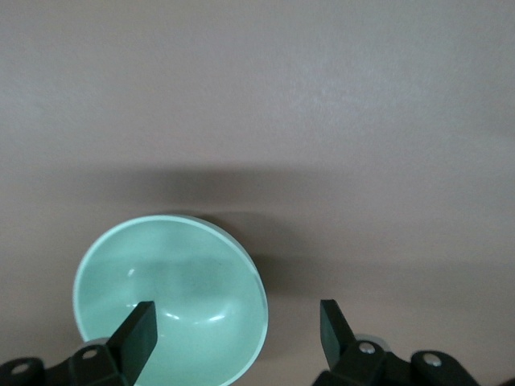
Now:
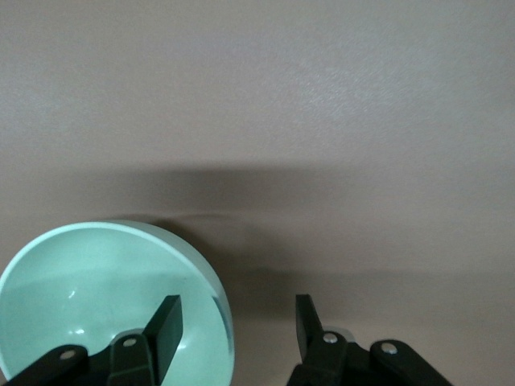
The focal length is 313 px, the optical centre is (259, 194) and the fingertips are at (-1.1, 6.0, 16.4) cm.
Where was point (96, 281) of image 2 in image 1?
[151, 262]
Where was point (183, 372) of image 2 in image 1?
[217, 339]
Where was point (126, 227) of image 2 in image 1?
[185, 219]
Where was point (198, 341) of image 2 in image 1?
[234, 312]
